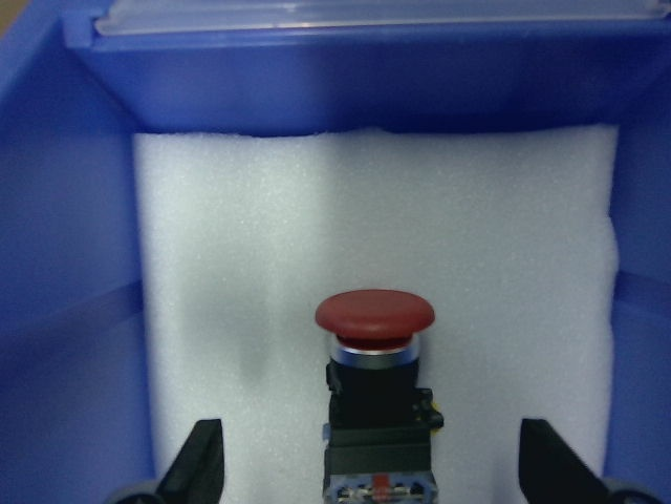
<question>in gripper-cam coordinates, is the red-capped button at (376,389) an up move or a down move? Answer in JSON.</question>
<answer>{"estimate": "up"}</answer>
